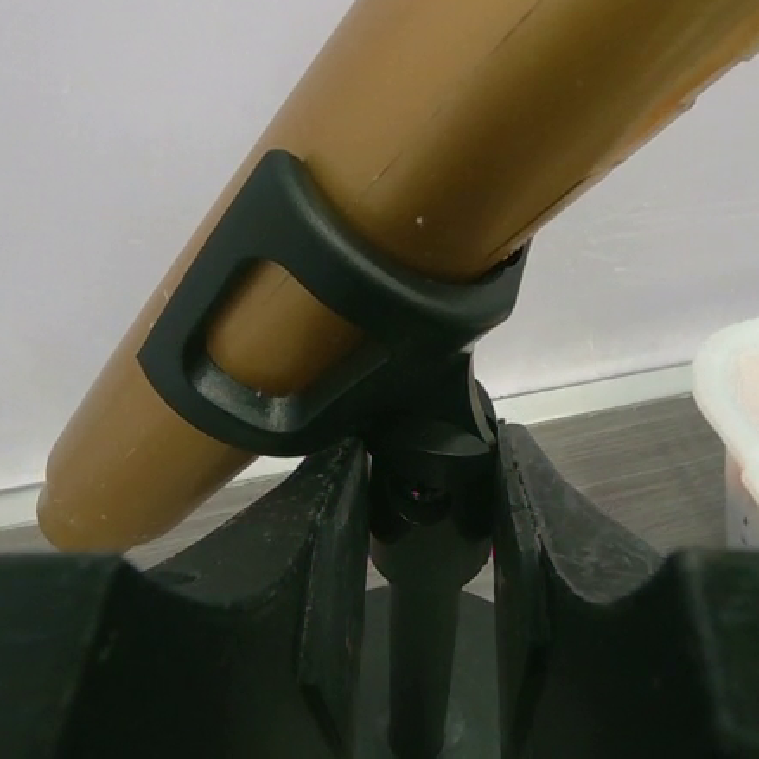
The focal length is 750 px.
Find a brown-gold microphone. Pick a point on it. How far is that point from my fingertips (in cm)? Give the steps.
Where the fingertips would meet: at (428, 438), depth ~ 14.9 cm
Brown-gold microphone: at (529, 42), depth ~ 6.8 cm
Ahead = object depth - fingertip depth = 6.8 - 14.9 = -8.1 cm
Right of the fingertips ~ 1.1 cm
Down from the fingertips ~ -4.6 cm
Total distance = sqrt(ahead**2 + right**2 + down**2) = sqrt((-8.1)**2 + 1.1**2 + (-4.6)**2) = 9.4 cm
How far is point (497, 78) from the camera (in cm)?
7.1
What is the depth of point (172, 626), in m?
0.043
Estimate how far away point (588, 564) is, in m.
0.078
